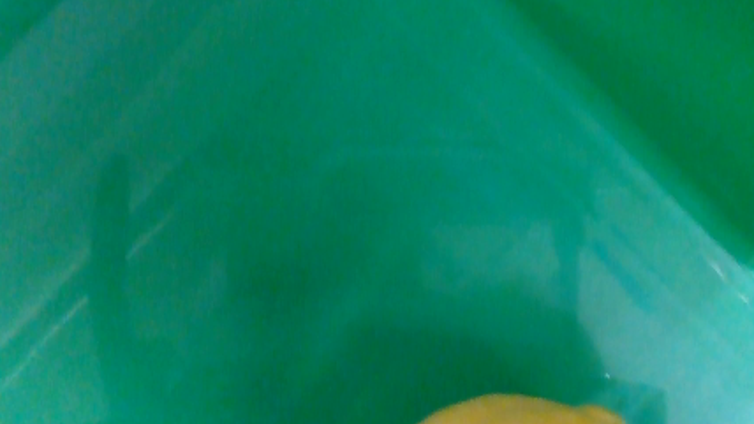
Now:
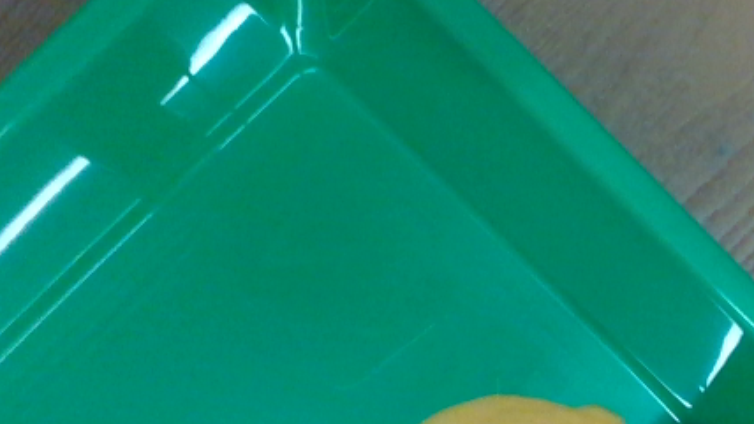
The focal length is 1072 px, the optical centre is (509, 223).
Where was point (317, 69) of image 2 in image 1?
out of view
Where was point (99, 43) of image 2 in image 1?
out of view
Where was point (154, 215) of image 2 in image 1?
out of view
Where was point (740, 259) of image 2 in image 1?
out of view
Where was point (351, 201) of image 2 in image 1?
[331, 86]
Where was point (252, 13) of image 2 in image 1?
out of view
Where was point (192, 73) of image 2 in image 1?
out of view
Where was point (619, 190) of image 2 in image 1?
out of view
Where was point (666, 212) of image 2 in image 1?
out of view
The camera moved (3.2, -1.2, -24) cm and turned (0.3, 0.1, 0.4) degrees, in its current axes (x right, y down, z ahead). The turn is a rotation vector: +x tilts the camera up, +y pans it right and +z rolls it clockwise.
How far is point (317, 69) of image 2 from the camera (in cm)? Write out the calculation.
Same point in image 1: out of view, so can't triangulate
Depth ~ 39.9 cm
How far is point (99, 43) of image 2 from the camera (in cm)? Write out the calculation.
Same point in image 1: out of view, so can't triangulate
Depth ~ 25.9 cm
